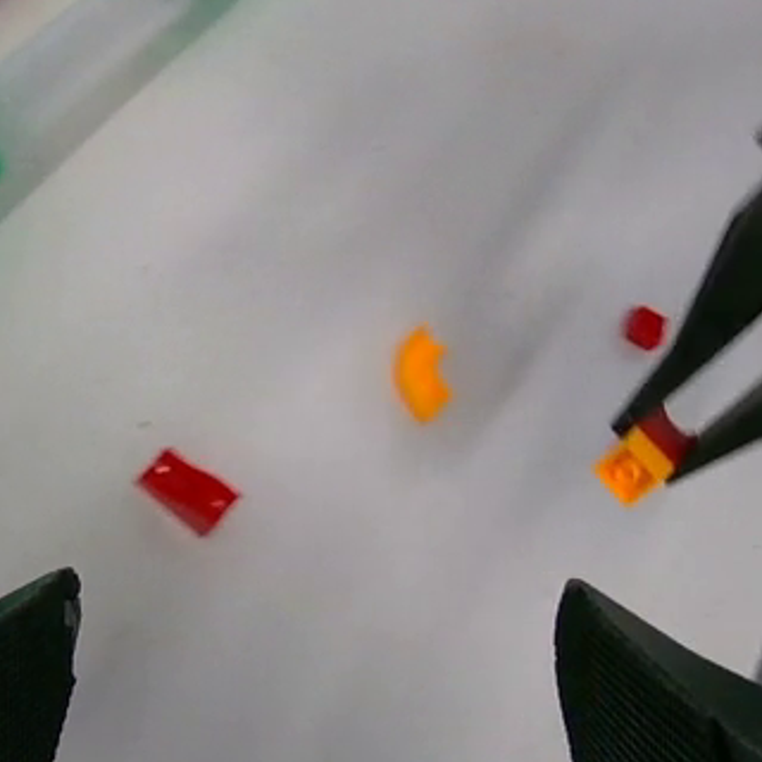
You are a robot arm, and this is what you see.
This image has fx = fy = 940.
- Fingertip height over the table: 0.186 meters.
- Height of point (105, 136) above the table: 0.000 meters.
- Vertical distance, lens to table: 0.323 meters.
